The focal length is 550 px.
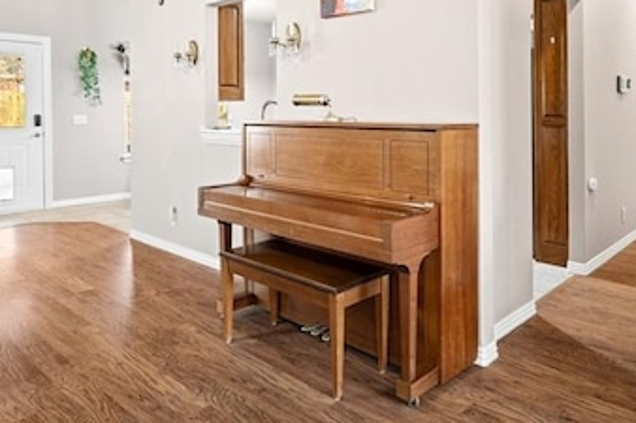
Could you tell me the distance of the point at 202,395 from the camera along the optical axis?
2467 mm

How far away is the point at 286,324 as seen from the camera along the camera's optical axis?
3.22 metres

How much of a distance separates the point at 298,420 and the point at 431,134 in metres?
1.27

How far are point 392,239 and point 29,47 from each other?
20.2ft

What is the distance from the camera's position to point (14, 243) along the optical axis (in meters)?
5.34

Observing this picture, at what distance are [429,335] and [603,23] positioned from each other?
309 cm

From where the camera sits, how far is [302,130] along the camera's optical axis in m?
2.97

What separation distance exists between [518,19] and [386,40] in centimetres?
73

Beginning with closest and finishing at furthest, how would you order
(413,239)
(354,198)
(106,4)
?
(413,239), (354,198), (106,4)

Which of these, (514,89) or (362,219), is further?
(514,89)

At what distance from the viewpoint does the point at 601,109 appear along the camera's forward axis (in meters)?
4.01

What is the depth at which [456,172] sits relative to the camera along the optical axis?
240 centimetres

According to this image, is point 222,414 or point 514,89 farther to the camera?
point 514,89

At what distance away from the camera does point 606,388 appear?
93.0 inches

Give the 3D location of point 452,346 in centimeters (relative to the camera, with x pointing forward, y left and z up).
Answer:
(249, -61, -59)

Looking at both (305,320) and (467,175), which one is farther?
(305,320)

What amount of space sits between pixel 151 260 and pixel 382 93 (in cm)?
264

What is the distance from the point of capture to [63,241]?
537 centimetres

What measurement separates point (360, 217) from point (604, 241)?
2795 mm

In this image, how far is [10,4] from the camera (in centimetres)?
643

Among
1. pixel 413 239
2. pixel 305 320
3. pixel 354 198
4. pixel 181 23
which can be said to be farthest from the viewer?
pixel 181 23

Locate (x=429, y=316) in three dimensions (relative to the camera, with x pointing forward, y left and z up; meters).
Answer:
(2.46, -0.50, -0.46)

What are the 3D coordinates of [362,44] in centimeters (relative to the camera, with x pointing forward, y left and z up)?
(294, -25, 93)
